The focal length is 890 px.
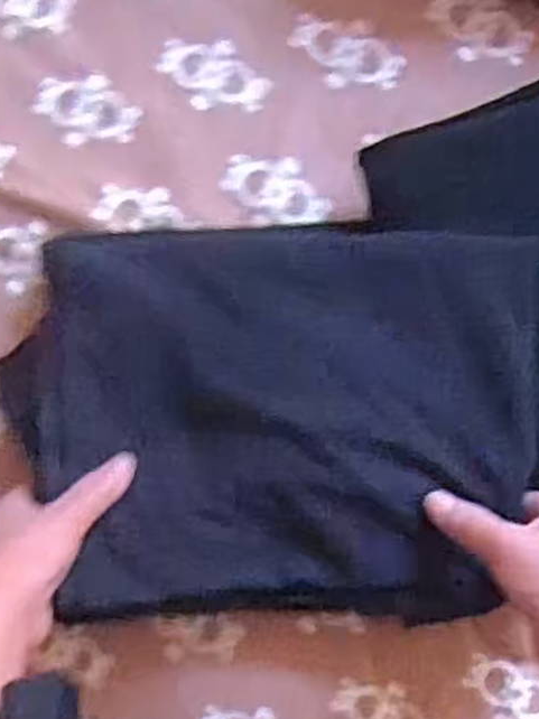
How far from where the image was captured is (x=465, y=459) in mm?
571

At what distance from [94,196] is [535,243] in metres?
0.296

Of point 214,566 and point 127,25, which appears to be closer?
point 214,566

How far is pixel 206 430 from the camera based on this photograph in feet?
1.849

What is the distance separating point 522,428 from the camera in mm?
575

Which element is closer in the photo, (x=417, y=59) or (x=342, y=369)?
(x=342, y=369)

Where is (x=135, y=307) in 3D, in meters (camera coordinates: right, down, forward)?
(-0.085, -0.032, 0.569)

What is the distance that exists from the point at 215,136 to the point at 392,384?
0.218 meters

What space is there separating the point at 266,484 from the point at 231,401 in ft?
0.189

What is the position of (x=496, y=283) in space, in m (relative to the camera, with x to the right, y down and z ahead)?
(0.144, -0.047, 0.572)

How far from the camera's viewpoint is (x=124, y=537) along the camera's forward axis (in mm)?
559

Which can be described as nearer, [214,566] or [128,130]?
[214,566]

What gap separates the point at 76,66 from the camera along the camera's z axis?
0.648 metres

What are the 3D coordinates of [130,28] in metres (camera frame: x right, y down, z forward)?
(-0.097, -0.231, 0.651)

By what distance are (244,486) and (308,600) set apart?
9.3 centimetres

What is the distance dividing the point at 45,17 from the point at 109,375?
0.264 metres

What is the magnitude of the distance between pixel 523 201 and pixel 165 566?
1.058 ft

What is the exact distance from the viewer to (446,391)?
1.878ft

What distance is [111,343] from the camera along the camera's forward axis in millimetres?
577

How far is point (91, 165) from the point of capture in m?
0.633

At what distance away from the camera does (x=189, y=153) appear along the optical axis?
635 mm
